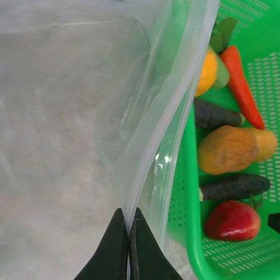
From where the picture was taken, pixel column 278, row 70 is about 39.3 centimeters away.
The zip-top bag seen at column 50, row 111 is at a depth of 24.6 centimeters.
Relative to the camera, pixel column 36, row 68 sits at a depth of 24.3 centimeters.
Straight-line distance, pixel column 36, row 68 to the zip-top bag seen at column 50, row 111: 5.0 centimeters.
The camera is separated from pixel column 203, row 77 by 28.4 centimeters.
